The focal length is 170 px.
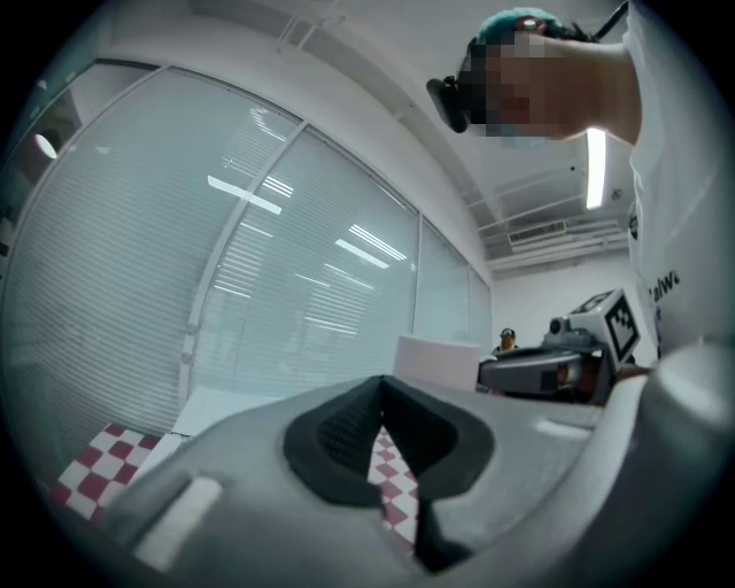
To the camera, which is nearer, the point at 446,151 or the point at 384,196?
the point at 384,196

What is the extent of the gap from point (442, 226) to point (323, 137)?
1.75 m

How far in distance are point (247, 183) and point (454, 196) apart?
10.366 ft

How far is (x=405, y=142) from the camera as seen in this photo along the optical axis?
189.6cm

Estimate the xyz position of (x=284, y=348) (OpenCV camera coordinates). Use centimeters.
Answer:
(-43.6, 27.5, 80.4)

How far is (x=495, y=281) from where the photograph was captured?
363.5 centimetres

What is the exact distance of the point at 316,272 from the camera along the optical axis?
972mm

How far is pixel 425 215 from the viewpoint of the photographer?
1858mm

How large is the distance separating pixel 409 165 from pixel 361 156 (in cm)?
85.7

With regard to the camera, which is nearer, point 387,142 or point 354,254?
point 354,254

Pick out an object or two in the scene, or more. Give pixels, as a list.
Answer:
- cup (435, 357)

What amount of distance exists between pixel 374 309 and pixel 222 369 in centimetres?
96.1

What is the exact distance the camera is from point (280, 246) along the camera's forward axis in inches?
33.48

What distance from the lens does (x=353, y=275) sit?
113.9cm

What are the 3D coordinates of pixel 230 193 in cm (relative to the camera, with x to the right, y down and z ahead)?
(-72.2, -52.1, 67.4)

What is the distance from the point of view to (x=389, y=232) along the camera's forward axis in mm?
1437

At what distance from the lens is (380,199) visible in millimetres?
1426
